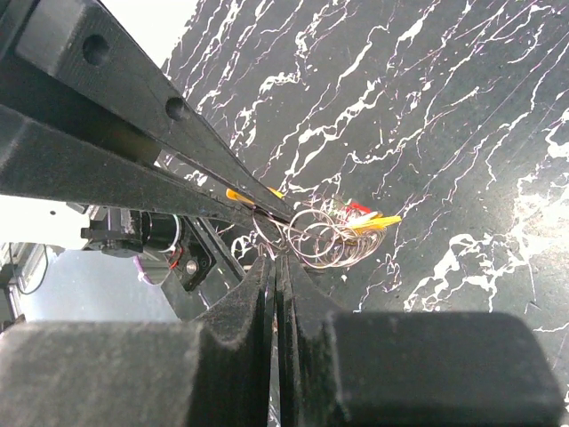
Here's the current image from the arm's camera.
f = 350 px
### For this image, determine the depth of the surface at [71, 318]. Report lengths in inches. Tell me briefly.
From where the picture was taken, the surface at [71, 318] is about 27.4 inches away.

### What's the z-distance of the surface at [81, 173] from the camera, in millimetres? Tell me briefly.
The camera sees the surface at [81, 173] at a depth of 105 millimetres.

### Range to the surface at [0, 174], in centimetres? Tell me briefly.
The surface at [0, 174] lies at roughly 8.8 centimetres from the camera.

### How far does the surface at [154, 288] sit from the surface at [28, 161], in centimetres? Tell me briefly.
The distance from the surface at [28, 161] to the surface at [154, 288] is 51.0 centimetres.

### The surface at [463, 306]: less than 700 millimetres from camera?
Yes.

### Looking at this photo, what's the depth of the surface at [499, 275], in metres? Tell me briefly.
The surface at [499, 275] lies at roughly 0.302 metres from the camera.

